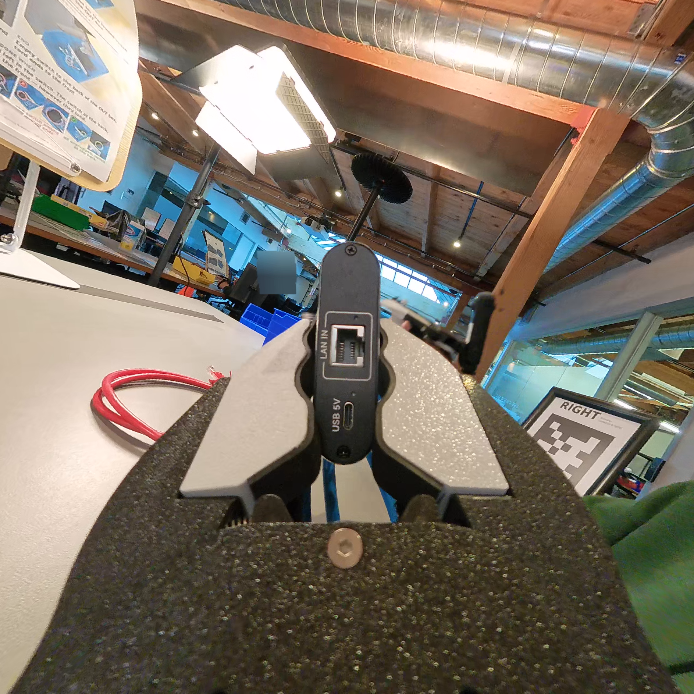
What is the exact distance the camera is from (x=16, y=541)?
122 mm

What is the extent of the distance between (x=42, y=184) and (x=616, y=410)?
3.46 meters

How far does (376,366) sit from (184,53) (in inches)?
176.95

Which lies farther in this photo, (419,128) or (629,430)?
(419,128)

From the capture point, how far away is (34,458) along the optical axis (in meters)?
0.16

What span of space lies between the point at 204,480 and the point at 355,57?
3.12 meters

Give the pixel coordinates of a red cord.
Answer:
[109,394]

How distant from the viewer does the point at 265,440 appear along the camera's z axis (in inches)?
2.86

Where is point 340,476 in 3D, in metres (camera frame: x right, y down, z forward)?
(-0.007, 0.136, 0.309)

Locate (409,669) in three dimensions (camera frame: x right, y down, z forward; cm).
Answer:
(0.8, 4.1, 3.8)

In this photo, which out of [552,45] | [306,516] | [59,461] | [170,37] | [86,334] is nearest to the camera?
[306,516]

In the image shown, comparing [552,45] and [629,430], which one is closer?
[629,430]

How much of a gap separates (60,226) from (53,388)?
2.12 meters

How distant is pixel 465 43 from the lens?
5.189 feet

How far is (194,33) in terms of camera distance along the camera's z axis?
116.64 inches

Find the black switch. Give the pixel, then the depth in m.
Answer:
[348, 352], 0.101 m

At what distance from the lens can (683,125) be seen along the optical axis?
1426mm

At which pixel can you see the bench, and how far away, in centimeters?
(52, 375), 23.0 centimeters

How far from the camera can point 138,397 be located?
10.31 inches

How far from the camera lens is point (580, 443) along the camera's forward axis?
0.64 meters
